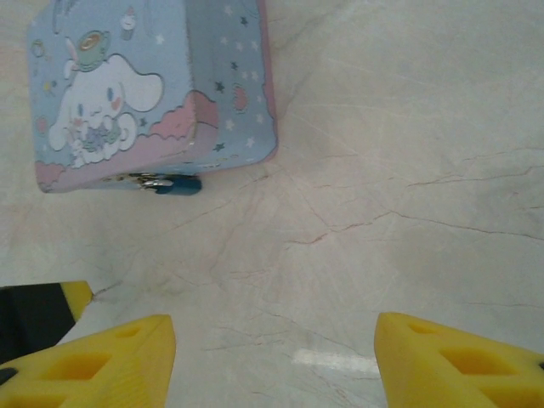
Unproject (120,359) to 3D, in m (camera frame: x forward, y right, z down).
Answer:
(0.067, -0.030, 0.031)

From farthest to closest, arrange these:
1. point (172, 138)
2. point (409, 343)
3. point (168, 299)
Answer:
point (168, 299) → point (172, 138) → point (409, 343)

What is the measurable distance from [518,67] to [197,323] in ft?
0.837

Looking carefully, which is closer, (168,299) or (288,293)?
(288,293)

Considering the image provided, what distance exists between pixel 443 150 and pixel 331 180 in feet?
0.196

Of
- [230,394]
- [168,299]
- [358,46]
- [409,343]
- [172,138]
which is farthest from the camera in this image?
[168,299]

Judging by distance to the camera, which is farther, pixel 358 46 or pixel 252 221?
pixel 252 221

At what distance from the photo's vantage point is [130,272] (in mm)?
313

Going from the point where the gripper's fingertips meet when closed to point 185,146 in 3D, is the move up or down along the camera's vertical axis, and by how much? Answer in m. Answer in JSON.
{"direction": "up", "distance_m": 0.063}

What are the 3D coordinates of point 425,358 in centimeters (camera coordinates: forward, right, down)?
(6.6, 3.1, 3.0)

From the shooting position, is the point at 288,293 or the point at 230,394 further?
the point at 230,394

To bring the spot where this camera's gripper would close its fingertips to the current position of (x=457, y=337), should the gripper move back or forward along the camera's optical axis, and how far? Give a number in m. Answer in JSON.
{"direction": "back", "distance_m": 0.019}

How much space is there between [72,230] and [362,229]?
0.333 meters

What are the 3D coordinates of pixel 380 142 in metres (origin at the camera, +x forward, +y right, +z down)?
(0.179, 0.060, -0.034)

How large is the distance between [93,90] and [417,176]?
7.59 inches

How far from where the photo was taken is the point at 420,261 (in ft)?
0.556

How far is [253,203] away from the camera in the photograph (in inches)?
8.99

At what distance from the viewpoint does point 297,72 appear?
0.206 meters

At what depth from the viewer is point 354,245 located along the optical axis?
0.189 m

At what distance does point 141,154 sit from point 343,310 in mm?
143

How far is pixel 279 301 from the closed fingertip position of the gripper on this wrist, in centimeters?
12.9

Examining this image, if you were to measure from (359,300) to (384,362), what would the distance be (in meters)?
0.104

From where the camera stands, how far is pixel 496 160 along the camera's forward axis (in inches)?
5.89

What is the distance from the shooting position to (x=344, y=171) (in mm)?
191

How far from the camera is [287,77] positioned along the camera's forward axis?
0.210 meters

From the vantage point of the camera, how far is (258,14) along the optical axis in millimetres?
209

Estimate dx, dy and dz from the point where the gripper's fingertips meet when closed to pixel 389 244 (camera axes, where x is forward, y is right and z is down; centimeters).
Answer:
(8.5, 6.3, -1.4)
